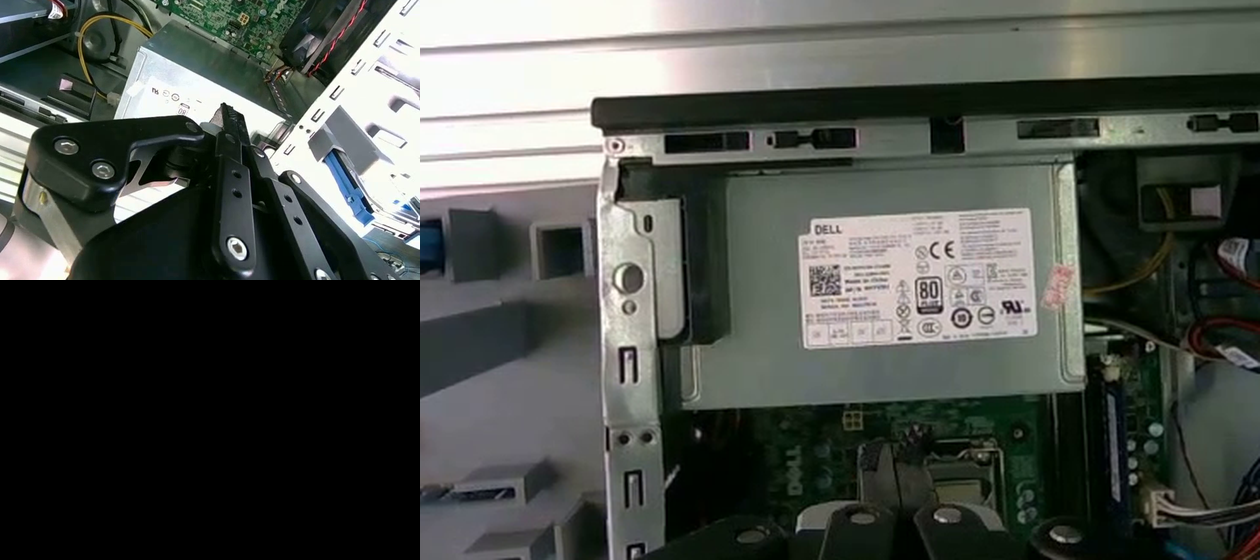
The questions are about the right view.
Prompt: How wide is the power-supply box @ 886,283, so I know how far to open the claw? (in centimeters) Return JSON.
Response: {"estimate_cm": 7.5}

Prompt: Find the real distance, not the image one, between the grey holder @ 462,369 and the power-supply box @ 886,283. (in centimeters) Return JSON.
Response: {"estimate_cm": 21.0}

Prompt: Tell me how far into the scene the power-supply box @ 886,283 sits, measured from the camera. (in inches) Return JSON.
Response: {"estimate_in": 8.7}

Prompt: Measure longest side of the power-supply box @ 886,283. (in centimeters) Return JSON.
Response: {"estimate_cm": 11.5}

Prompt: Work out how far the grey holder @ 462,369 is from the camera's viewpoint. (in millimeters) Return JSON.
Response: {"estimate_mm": 302}

